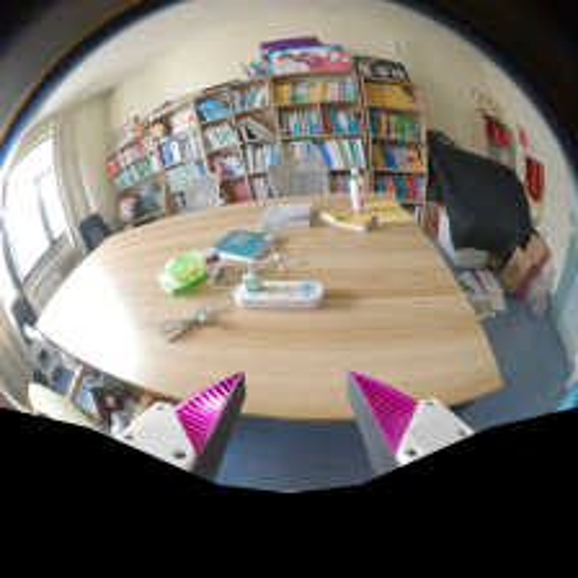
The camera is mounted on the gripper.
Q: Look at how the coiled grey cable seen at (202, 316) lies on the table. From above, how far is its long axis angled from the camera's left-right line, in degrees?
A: approximately 32°
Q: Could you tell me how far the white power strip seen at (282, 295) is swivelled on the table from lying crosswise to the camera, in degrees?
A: approximately 8°
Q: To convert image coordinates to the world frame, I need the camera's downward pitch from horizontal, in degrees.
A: approximately 39°
